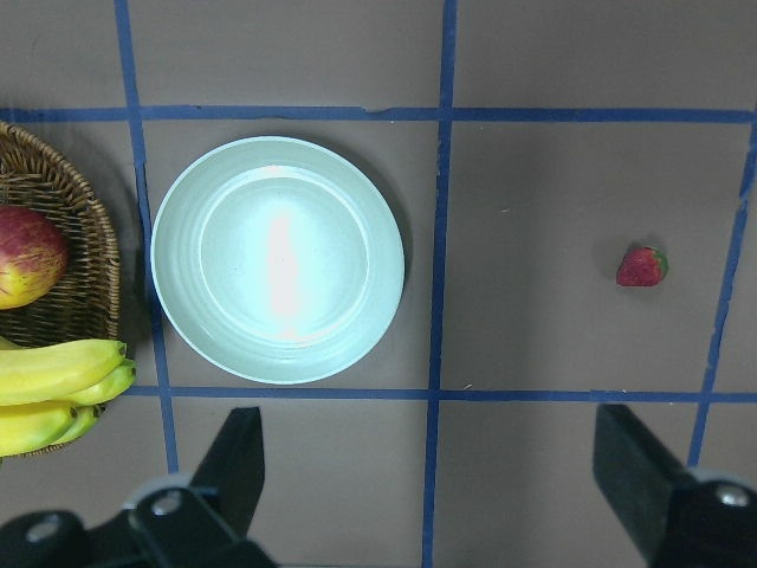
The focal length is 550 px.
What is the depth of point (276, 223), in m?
0.440
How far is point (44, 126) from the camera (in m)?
0.429
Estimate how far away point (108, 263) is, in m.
0.423
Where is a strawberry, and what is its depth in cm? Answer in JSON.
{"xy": [645, 265], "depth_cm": 42.8}
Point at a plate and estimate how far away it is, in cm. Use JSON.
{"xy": [277, 257], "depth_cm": 44.8}
